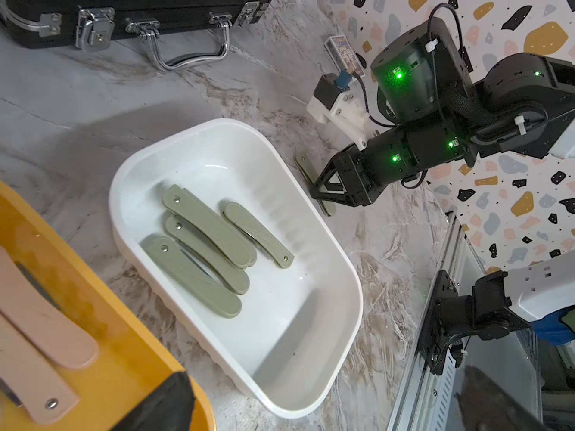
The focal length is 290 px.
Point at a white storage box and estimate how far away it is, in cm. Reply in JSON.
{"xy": [281, 348], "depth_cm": 31.0}
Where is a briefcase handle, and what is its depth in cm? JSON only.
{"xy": [146, 29], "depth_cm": 27.9}
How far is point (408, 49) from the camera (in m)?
0.241
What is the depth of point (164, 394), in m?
0.082
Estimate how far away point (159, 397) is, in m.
0.081
